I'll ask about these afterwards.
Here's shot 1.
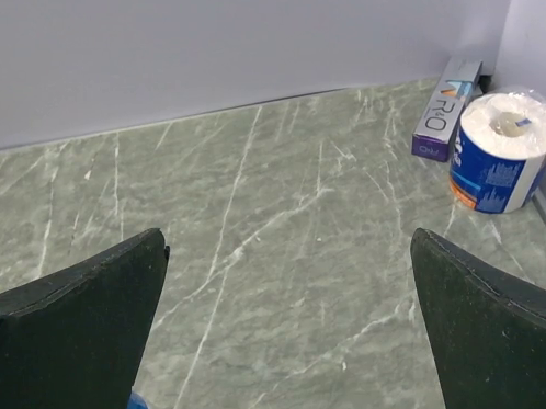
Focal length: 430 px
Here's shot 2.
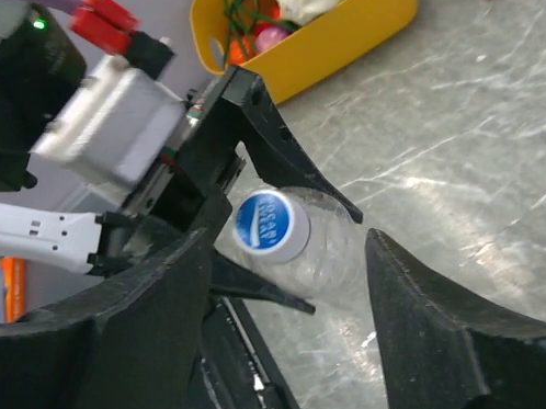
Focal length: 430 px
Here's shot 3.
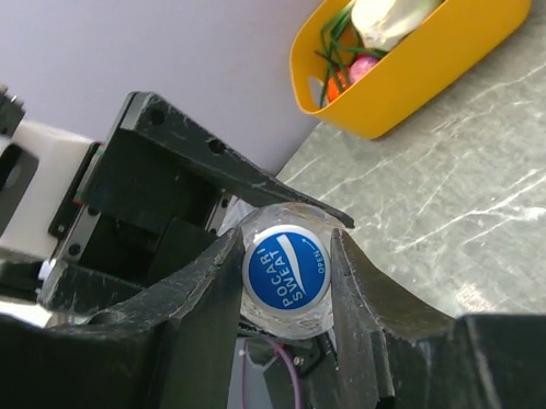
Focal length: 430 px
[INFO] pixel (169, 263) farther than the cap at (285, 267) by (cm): 10.1
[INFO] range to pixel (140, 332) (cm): 6.3
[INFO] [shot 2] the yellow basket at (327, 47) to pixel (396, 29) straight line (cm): 10.3
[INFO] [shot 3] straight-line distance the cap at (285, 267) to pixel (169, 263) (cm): 11.8
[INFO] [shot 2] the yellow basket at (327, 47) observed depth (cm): 55.7
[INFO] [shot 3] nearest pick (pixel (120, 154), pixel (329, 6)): pixel (120, 154)
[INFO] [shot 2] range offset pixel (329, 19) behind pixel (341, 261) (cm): 29.9
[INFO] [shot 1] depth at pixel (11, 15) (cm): 58.6
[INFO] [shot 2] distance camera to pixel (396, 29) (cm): 56.9
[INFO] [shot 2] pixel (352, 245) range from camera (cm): 22.2
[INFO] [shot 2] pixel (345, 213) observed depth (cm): 23.7
